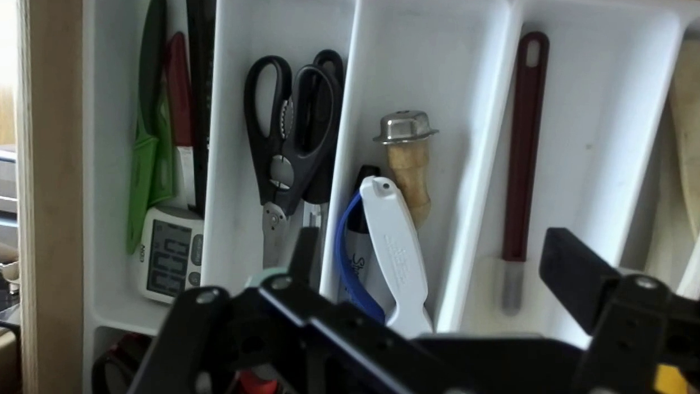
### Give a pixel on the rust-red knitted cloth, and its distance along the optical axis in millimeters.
not in view

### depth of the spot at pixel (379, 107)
307 millimetres

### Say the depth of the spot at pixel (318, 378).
99 millimetres

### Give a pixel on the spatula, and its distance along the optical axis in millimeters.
(521, 180), 302 millimetres

